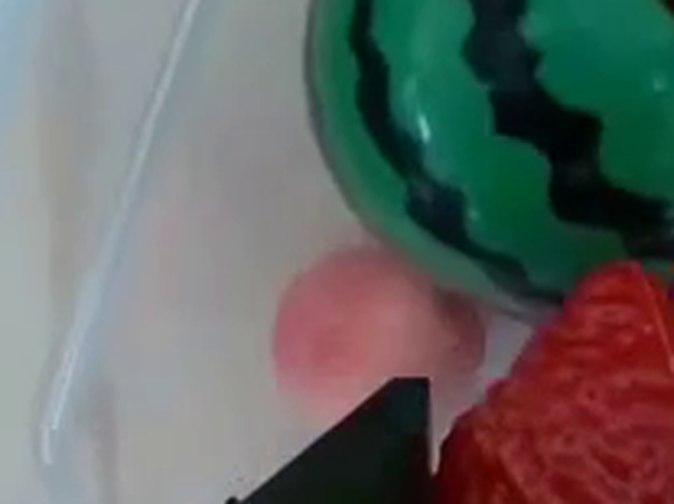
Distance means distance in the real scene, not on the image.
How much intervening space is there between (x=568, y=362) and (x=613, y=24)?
35 mm

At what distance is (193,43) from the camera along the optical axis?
18.6cm

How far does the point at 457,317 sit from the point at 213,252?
57 millimetres

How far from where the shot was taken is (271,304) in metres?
0.188

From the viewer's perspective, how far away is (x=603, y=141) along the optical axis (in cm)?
10.4

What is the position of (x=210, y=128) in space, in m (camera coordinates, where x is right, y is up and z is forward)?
(-0.021, 0.022, 0.188)

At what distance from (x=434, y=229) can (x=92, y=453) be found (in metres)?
0.116

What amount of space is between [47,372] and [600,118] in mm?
137

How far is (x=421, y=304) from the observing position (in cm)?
14.8

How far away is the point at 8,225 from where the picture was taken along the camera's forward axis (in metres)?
0.206

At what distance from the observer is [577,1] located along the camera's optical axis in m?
0.101

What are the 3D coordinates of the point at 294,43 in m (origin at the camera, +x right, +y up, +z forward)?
(-0.006, 0.035, 0.179)

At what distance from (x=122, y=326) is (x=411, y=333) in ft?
0.235

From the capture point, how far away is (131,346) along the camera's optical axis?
200 mm

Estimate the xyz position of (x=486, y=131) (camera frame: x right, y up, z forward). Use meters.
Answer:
(0.015, 0.012, 0.106)

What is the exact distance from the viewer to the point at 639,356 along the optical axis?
90mm

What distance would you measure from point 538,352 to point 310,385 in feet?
0.223

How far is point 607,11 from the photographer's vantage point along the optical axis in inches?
3.97
